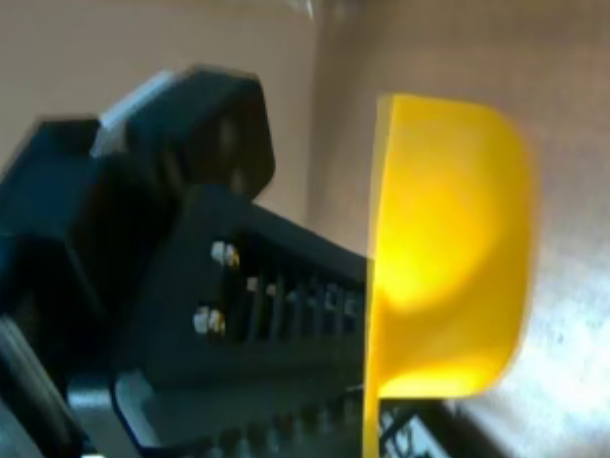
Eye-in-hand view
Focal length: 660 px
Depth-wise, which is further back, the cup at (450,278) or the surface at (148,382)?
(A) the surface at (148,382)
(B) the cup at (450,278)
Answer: (A)
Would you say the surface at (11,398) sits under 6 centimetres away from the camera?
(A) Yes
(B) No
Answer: (B)
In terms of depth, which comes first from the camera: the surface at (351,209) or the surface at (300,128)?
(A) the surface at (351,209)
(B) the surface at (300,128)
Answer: (A)
